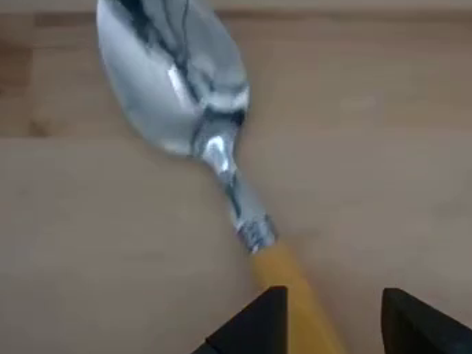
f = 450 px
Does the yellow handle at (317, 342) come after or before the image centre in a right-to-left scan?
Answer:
Before
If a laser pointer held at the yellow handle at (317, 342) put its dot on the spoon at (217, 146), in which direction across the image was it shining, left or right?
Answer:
Left
